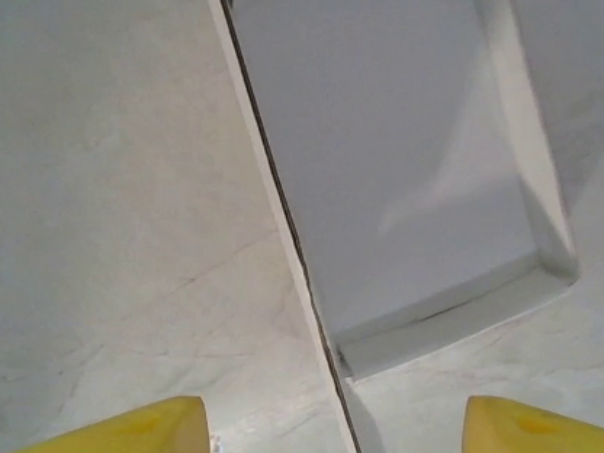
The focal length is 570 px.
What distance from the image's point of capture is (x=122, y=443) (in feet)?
0.250

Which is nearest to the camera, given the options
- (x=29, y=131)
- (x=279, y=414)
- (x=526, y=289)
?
(x=29, y=131)

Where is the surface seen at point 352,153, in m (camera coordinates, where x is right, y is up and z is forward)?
(0.027, 0.039, 0.300)

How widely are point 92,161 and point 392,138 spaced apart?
0.152m

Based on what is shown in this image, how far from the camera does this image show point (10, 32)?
0.261 m

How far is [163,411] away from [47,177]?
0.217 metres

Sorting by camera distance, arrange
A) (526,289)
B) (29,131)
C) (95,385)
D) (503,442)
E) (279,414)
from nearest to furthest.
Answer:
(503,442), (29,131), (95,385), (279,414), (526,289)

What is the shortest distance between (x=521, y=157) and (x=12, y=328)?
28.0 centimetres

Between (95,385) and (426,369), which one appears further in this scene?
(426,369)

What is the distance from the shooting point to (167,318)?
0.291 metres

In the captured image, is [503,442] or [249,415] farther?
[249,415]

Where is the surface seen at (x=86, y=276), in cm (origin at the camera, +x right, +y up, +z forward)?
(-10.4, -2.4, 28.1)

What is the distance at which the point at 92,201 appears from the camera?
0.909 ft

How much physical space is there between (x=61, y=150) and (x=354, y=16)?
0.521 ft

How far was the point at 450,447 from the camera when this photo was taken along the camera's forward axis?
335 millimetres

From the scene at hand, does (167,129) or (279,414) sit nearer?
(167,129)

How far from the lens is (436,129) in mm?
308

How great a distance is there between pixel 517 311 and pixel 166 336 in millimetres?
194

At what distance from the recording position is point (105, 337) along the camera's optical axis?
28.6cm

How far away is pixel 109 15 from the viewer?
10.55 inches

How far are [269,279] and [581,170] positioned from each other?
19.6 centimetres

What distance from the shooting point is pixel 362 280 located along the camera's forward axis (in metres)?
0.310

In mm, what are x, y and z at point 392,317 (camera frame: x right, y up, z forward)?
(51, -50, 316)
